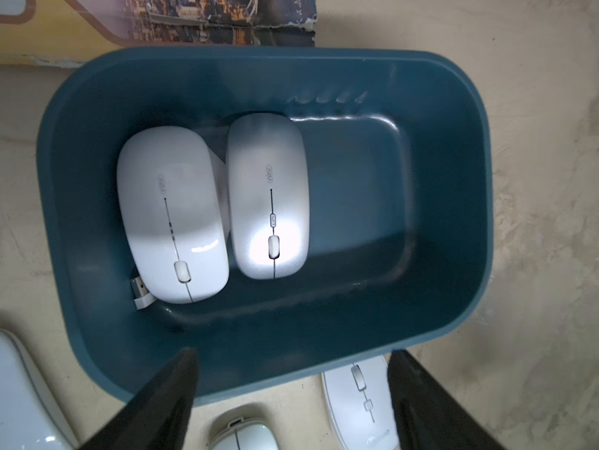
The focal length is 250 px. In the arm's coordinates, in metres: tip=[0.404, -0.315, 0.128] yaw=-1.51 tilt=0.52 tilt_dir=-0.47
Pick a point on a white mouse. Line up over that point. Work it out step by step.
White mouse: pixel (172, 218)
Going straight down, the gripper lands at: (260, 285)
Gap right in the picture ≈ -0.054 m
Gap up in the picture ≈ 0.049 m
Picture right, in the arm's axes = (cos(yaw), sin(yaw)) = (cos(-1.51), sin(-1.51)) = (0.061, -0.998)
Picture up, in the arm's axes = (-sin(yaw), cos(yaw)) = (0.998, 0.061)
Move = gap right × picture right + gap up × picture up = -0.054 × (0.061, -0.998) + 0.049 × (0.998, 0.061) = (0.046, 0.057) m
Goal = tip + move = (0.404, -0.315) + (0.046, 0.057) = (0.450, -0.258) m
Distance to move = √(0.046² + 0.057²) = 0.073 m
Lined up to begin with (within 0.02 m)? 0.073 ≥ 0.02, so no
